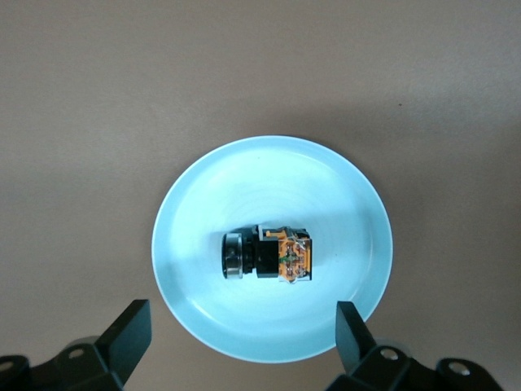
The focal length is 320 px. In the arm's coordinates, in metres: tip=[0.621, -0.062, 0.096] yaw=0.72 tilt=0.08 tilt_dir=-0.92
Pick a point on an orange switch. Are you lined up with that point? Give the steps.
Orange switch: at (268, 253)
Spot straight below the gripper: (249, 267)
Error right in the image ≈ 0.014 m
Error up in the image ≈ 0.012 m
Image right, in the arm's axes = (cos(yaw), sin(yaw)) = (cos(0.72), sin(0.72)) = (0.752, 0.659)
Image up, in the arm's axes = (-sin(yaw), cos(yaw)) = (-0.659, 0.752)
Move = error right × image right + error up × image up = 0.014 × (0.752, 0.659) + 0.012 × (-0.659, 0.752) = (0.003, 0.018) m
New position = tip + move = (0.621, -0.062) + (0.003, 0.018) = (0.624, -0.044) m
Length of the move = √(0.003² + 0.018²) = 0.018 m
Lined up (within 0.02 m)? 0.018 < 0.02, so yes
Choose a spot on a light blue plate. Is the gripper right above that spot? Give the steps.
Light blue plate: at (268, 183)
Spot straight below the gripper: (249, 267)
Error right in the image ≈ 0.015 m
Error up in the image ≈ 0.060 m
Image right, in the arm's axes = (cos(yaw), sin(yaw)) = (cos(0.72), sin(0.72)) = (0.752, 0.659)
Image up, in the arm's axes = (-sin(yaw), cos(yaw)) = (-0.659, 0.752)
Move = error right × image right + error up × image up = 0.015 × (0.752, 0.659) + 0.060 × (-0.659, 0.752) = (-0.028, 0.055) m
New position = tip + move = (0.621, -0.062) + (-0.028, 0.055) = (0.593, -0.007) m
Length of the move = √((-0.028)² + 0.055²) = 0.062 m
Lined up (within 0.02 m)? 0.062 ≥ 0.02, so no
